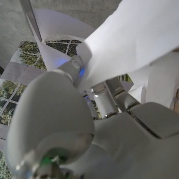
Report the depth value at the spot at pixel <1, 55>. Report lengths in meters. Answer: The camera is 1.209 m from the spot at pixel <1, 55>.
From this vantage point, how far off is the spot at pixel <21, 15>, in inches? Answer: Somewhere near 32.0 in.
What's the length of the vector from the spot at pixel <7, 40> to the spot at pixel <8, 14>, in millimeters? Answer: About 289 mm.
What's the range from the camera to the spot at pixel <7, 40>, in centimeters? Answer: Roughly 101.7 cm from the viewpoint.
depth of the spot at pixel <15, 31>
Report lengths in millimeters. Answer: Maybe 930 mm.
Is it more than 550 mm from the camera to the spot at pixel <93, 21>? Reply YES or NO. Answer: YES.
